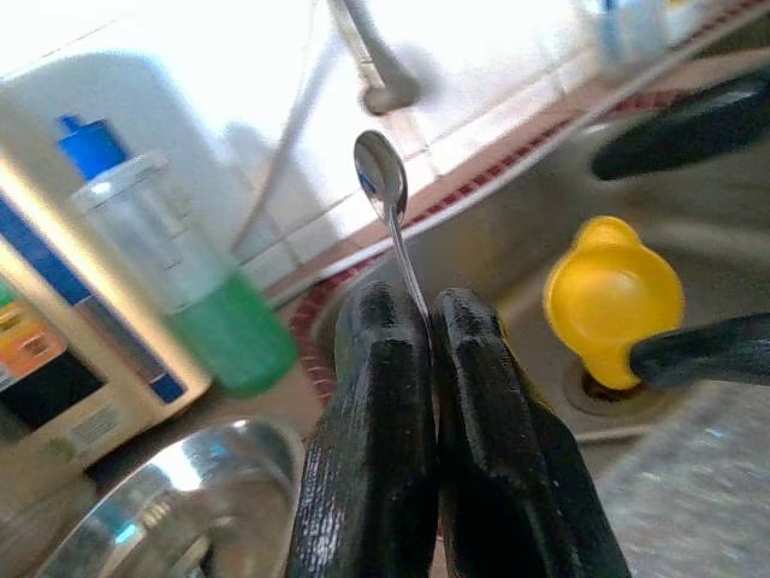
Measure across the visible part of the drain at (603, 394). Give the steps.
Physical size ≈ 7.0 cm
Edge pixels: (564, 381), (647, 409)
Size in the image = √((647 − 564)² + (409 − 381)²) = 88 px
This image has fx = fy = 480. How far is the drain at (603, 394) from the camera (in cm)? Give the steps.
Depth = focal length × physical size / size in the image = 480 × 7.0 / 88 = 38.2 cm
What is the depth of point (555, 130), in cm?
51.6
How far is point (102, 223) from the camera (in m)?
0.285
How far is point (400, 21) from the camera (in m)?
0.505
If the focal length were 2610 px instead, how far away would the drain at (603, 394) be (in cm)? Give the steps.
Depth = focal length × physical size / size in the image = 2610 × 7.0 / 88 = 207.6 cm
